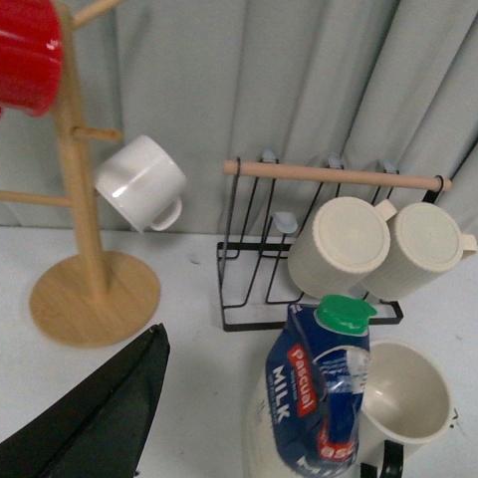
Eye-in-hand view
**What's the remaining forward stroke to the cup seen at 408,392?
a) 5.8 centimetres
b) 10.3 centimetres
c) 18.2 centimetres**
c)

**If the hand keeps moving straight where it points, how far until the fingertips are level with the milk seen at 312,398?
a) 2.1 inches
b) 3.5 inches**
b)

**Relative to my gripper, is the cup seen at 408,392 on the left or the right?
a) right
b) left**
a)

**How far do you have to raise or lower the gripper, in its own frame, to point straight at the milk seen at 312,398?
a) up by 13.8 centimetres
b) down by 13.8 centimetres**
b)

